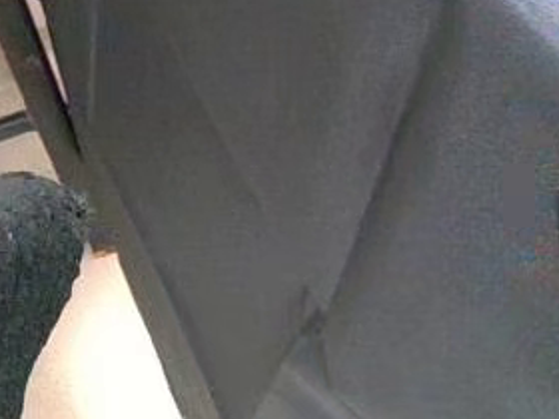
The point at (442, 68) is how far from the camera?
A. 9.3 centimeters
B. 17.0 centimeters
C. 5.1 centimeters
B. 17.0 centimeters
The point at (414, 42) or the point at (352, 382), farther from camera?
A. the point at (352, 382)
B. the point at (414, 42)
A. the point at (352, 382)
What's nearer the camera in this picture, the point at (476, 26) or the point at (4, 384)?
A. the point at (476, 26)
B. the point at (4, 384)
B. the point at (4, 384)
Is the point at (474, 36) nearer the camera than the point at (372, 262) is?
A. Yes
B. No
A. Yes
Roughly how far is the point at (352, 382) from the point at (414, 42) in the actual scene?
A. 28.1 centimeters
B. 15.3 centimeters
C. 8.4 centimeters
B. 15.3 centimeters
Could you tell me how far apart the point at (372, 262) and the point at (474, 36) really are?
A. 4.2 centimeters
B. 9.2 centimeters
B. 9.2 centimeters
